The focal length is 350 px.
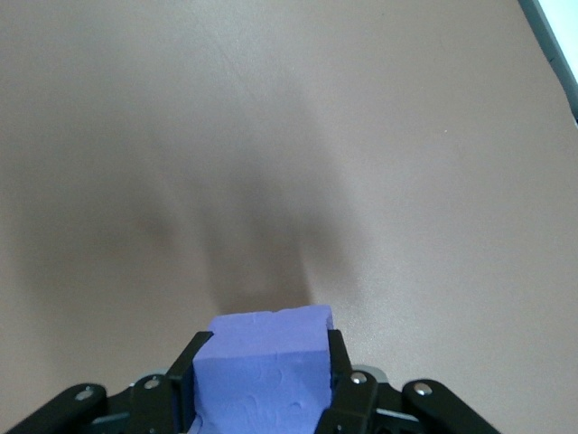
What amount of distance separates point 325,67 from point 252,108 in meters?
0.066

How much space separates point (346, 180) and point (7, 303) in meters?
0.286

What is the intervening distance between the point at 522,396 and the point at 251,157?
0.265m

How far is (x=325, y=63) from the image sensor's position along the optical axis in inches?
10.87

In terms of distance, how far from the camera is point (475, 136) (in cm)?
26.5

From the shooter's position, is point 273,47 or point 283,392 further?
point 273,47

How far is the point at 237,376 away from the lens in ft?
0.388

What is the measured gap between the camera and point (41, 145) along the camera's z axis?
0.935 ft

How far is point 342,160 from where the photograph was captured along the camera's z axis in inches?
10.62

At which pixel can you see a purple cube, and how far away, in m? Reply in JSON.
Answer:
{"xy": [261, 362], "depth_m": 0.118}

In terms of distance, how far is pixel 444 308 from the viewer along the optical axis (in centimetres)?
25.7

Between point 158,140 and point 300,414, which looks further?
point 158,140

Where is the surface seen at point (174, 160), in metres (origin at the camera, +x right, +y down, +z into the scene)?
(-0.093, -0.046, 0.278)

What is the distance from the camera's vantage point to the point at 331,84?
0.275m

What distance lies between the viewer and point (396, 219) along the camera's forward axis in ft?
0.866

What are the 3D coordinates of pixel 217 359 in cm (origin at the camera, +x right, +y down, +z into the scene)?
(-2.6, 4.9, 12.1)

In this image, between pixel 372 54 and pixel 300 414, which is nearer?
pixel 300 414

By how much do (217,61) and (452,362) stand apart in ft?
0.962
